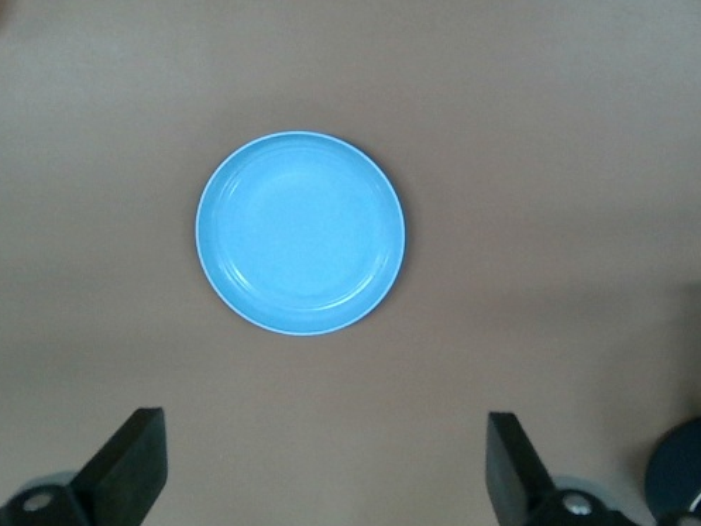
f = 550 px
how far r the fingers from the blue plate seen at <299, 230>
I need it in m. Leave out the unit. 0.384
